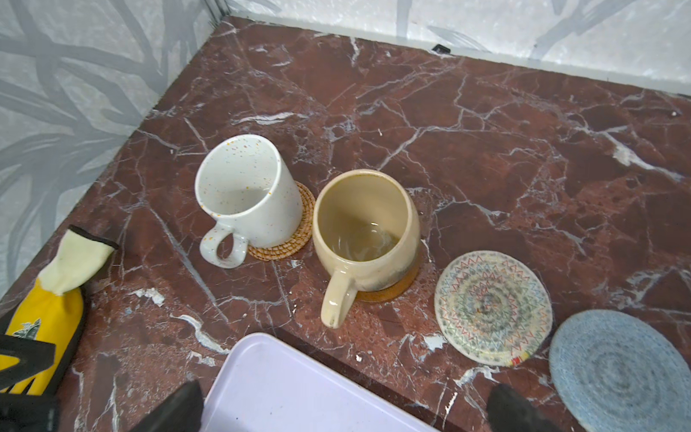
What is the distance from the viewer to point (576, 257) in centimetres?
29.8

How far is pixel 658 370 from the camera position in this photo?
244 millimetres

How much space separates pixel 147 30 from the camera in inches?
20.63

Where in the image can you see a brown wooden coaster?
[403, 285]

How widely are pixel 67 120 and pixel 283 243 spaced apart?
0.42 meters

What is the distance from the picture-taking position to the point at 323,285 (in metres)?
0.33

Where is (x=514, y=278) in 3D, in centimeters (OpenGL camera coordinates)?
(17.1, -6.0, -29.2)

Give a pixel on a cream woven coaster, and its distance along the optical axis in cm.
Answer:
(491,304), 28.6 cm

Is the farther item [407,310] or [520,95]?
[520,95]

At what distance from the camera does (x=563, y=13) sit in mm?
385

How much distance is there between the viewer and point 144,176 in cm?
44.3

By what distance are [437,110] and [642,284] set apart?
282 mm

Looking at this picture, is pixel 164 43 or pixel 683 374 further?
pixel 164 43

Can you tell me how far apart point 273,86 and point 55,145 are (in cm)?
35.2

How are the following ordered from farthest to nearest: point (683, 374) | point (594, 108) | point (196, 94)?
1. point (196, 94)
2. point (594, 108)
3. point (683, 374)

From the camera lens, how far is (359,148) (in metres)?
0.40

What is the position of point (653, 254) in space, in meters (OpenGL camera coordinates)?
(0.304, -0.036, -0.288)

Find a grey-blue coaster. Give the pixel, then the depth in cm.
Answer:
(624,384), 24.3 cm

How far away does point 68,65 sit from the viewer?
1.448 feet

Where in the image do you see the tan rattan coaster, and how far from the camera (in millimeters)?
(295, 241), 351 millimeters

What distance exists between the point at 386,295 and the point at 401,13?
417 mm
